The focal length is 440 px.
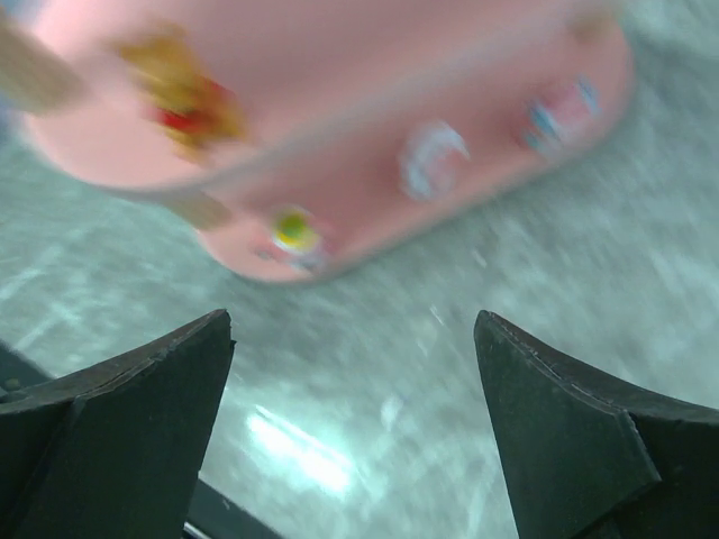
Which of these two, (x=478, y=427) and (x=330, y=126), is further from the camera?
(x=478, y=427)

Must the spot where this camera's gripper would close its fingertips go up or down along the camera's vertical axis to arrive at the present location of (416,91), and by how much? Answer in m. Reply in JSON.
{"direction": "up", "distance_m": 0.096}

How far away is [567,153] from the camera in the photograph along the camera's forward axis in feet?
1.191

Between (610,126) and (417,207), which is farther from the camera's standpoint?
(610,126)

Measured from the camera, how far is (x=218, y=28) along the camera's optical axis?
0.211 m

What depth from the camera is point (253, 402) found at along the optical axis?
353mm

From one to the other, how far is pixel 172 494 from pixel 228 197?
0.999ft

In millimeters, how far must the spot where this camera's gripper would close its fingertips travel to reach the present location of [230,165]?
92

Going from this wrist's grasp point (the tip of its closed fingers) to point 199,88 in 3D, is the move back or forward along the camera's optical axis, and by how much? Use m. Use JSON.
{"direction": "forward", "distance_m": 0.021}

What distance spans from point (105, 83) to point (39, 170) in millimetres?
327

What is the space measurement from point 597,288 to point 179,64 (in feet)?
1.034

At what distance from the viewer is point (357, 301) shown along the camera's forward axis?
0.364 metres

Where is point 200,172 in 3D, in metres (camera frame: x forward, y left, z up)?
(0.190, 0.072, 0.041)

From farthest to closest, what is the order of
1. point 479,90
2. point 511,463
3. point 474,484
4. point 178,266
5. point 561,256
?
point 178,266, point 479,90, point 561,256, point 474,484, point 511,463

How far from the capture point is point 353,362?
350 mm

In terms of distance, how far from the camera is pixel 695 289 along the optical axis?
326 millimetres

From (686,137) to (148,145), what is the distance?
400 mm

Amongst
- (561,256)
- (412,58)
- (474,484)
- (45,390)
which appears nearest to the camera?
(45,390)

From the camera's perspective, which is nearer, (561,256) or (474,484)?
(474,484)

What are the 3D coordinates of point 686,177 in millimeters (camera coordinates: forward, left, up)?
(351, -256, 72)

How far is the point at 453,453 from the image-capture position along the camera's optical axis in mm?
320

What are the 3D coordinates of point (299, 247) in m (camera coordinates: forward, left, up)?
(0.297, 0.046, 0.013)

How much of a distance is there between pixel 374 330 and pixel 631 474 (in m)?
0.297

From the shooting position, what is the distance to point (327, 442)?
33.5 centimetres

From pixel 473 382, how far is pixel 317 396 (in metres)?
0.121

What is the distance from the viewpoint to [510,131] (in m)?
0.355

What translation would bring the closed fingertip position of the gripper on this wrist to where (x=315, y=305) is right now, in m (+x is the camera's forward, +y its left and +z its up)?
(0.219, 0.039, -0.014)
